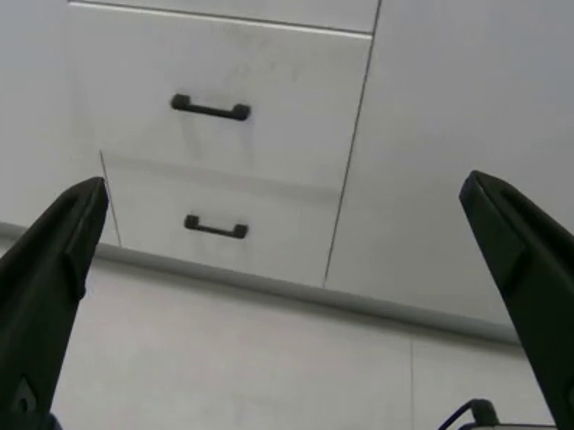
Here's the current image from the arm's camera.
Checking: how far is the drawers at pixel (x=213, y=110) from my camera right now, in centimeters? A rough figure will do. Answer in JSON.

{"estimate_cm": 59}

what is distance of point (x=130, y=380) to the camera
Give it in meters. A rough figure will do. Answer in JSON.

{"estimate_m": 0.76}

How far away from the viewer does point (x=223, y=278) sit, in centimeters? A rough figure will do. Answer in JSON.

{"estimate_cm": 89}

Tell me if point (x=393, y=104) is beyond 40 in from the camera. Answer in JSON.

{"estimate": false}

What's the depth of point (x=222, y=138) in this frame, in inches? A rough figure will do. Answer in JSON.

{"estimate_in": 25}

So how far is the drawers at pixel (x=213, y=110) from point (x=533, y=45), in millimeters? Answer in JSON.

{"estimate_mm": 361}

